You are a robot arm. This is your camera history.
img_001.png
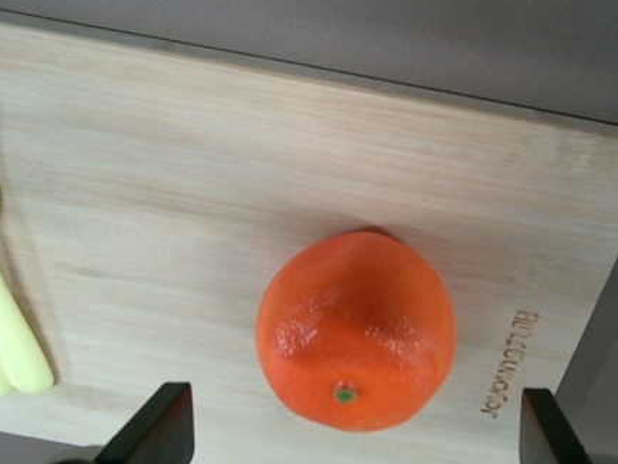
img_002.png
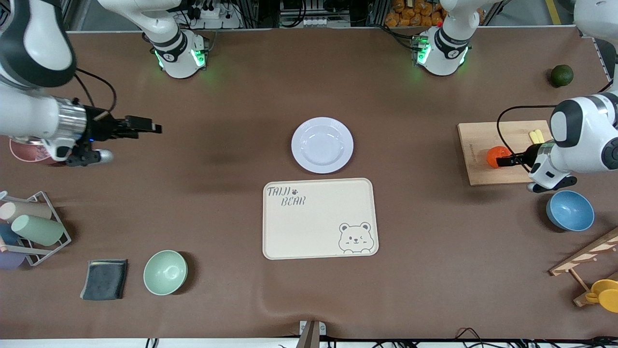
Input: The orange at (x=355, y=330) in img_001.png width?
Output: 7 centimetres
